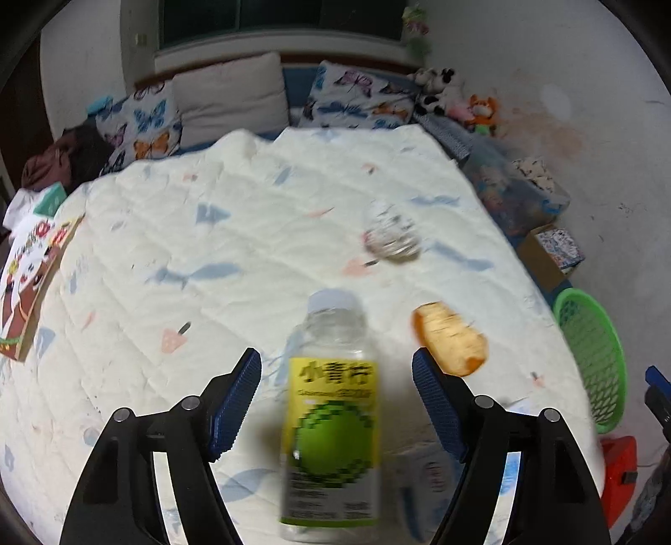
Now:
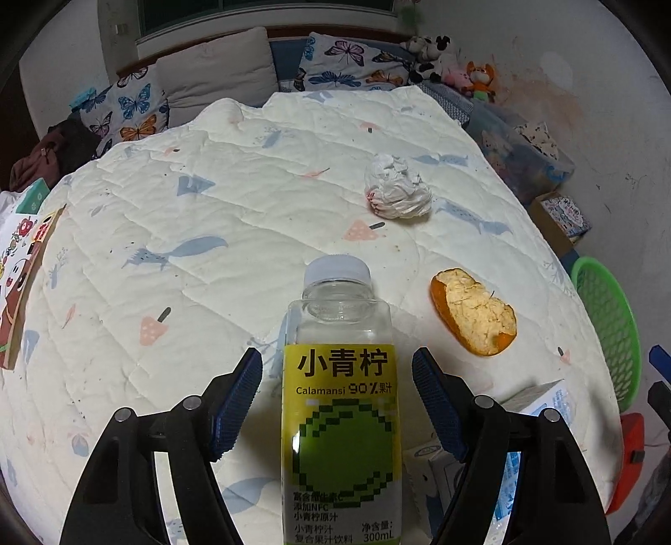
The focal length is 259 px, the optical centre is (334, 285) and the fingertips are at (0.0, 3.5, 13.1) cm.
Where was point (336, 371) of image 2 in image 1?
[329, 379]
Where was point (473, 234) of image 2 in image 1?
[457, 270]
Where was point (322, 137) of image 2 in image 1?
[327, 177]
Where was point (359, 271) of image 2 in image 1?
[352, 303]
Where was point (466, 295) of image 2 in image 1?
[444, 325]
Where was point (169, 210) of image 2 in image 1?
[188, 235]
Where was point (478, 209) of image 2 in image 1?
[464, 247]
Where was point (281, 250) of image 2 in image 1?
[287, 280]
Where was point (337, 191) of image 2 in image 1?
[338, 230]
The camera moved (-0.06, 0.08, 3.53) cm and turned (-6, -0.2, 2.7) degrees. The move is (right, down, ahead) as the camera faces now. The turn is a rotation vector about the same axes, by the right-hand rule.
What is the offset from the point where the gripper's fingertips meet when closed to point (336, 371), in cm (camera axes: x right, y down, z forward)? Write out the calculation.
Same point in image 1: (329, 379)
Lens distortion: too large to triangulate
Estimated depth ≈ 10.7 cm
Right of the camera = (x − centre x) × depth ÷ focal length = (336 − 334) × 10.7 ÷ 259 = 0.1 cm
Down from the camera = (y − centre y) × depth ÷ focal length = (371 − 285) × 10.7 ÷ 259 = 3.6 cm
From the fingertips = (right, down, depth) − fingertips = (0.1, 3.6, 10.7) − (0.0, 3.5, 13.1) = (0.1, 0.1, -2.4) cm
Would the fingertips close on that exact spot? yes
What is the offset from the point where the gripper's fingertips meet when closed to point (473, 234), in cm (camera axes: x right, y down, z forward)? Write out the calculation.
Same point in image 1: (457, 270)
Lens distortion: too large to triangulate
Estimated depth ≈ 21.8 cm
Right of the camera ≈ 13.3 cm
Down from the camera ≈ -4.9 cm
From the fingertips = (right, down, depth) − fingertips = (13.3, -4.9, 21.8) − (0.0, 3.5, 13.1) = (13.3, -8.4, 8.7) cm
Would the fingertips close on that exact spot? no
